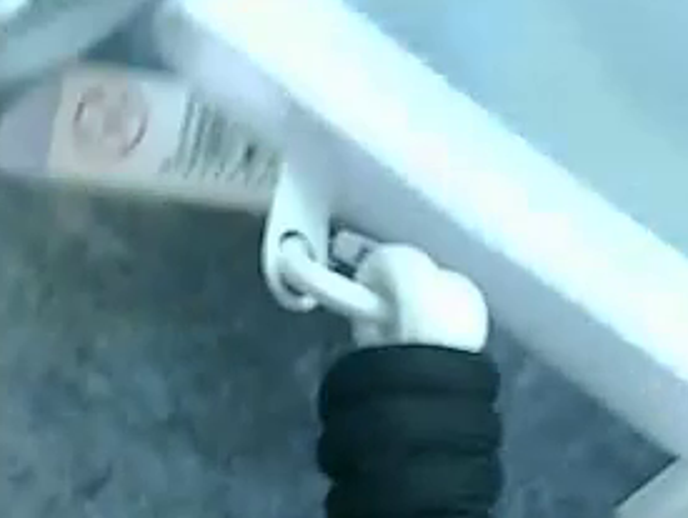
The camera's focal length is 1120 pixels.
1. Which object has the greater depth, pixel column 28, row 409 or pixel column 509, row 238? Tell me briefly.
Pixel column 28, row 409 is farther.
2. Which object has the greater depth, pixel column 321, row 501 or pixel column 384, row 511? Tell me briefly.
Pixel column 321, row 501 is farther.
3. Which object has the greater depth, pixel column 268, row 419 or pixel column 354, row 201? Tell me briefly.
Pixel column 268, row 419 is farther.
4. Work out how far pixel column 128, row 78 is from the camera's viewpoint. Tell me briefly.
Approximately 16.3 cm.
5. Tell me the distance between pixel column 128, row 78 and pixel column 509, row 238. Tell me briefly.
I get 6.9 cm.
